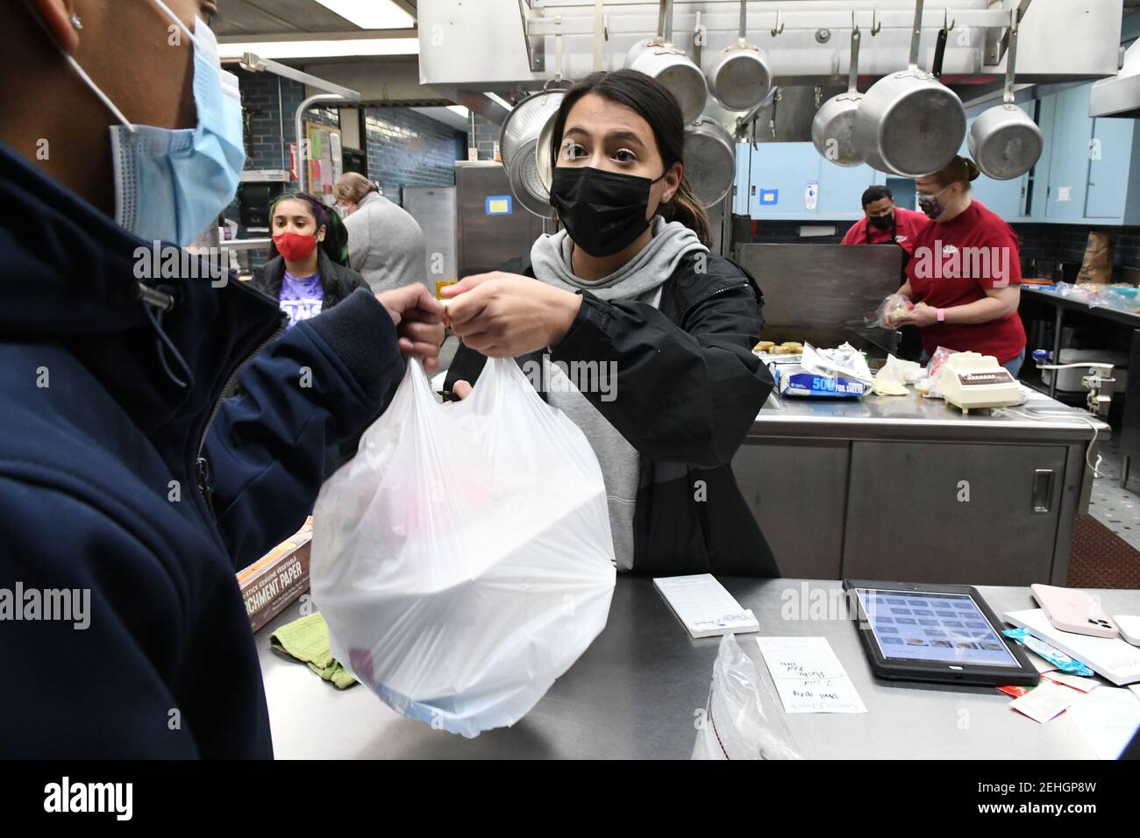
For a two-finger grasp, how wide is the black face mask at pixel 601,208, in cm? Maybe 15 cm.
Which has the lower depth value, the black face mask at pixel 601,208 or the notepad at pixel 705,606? the notepad
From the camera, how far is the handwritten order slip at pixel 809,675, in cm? Somewhere near 118 cm.
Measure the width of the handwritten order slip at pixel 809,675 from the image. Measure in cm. Something like 9 cm.
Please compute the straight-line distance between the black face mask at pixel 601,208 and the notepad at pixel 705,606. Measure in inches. About 23 in, straight-line.
